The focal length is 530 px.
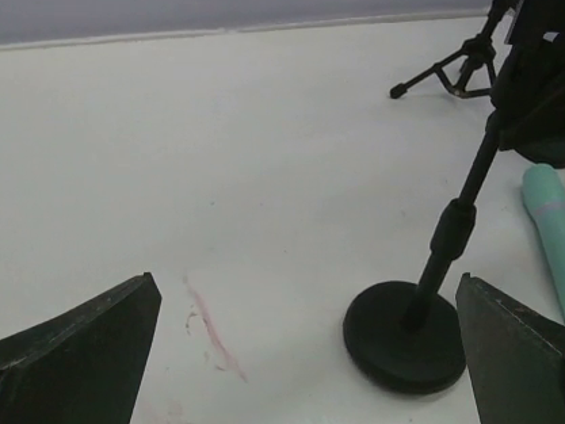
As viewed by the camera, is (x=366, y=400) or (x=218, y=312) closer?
(x=366, y=400)

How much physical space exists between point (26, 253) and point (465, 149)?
1.618 ft

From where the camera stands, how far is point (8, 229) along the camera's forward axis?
0.47 meters

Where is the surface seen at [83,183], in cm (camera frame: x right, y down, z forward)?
(-18.5, -2.6, 51.2)

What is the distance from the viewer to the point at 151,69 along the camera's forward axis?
63.9cm

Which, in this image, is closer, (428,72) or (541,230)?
(541,230)

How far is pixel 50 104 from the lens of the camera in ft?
1.88

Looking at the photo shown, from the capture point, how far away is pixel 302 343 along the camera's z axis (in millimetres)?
440

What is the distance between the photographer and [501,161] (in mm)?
645

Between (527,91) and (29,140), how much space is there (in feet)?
1.49

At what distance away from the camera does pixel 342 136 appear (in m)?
0.62

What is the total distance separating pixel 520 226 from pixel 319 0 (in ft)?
1.42

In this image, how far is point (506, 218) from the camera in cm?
57.9

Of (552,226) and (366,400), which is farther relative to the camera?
(552,226)

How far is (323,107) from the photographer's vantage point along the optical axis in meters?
0.65

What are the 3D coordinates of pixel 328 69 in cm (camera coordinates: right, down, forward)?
(6.2, -18.9, 70.7)

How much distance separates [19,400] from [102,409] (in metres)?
0.03

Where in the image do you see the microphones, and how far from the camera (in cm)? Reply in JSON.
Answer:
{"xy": [564, 248], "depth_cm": 52.2}
